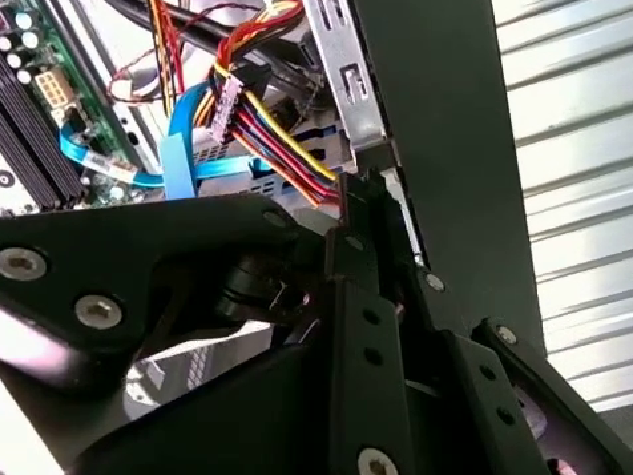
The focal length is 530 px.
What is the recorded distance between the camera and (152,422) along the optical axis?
65mm

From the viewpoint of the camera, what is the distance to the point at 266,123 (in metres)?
0.155

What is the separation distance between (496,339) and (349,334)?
0.048 meters

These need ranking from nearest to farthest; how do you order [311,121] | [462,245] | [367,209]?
[367,209] < [462,245] < [311,121]

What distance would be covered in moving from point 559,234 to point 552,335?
99mm

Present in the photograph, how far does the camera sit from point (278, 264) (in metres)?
0.112

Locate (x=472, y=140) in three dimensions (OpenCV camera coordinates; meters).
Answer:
(0.048, -0.030, 0.162)

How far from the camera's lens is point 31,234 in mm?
77

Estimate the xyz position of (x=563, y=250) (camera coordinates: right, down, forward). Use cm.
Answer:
(18.7, 1.0, 39.5)

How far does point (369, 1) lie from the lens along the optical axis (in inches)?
5.56

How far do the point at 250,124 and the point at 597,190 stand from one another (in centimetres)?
30.5

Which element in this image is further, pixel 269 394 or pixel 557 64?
pixel 557 64

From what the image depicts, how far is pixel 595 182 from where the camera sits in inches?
14.36

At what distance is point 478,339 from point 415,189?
0.211 feet

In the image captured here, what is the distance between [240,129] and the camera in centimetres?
15.9

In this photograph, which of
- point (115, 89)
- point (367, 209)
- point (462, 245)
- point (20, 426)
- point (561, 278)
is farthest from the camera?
point (561, 278)

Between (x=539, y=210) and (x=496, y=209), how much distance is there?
227mm

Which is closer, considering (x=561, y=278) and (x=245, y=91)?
(x=245, y=91)

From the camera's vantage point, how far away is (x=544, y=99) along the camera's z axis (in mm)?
334

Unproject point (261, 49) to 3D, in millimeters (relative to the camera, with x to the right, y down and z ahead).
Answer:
(-25, -85, 241)

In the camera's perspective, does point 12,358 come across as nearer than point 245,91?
Yes

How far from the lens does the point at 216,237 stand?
3.91 inches

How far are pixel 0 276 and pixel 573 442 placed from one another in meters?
0.101
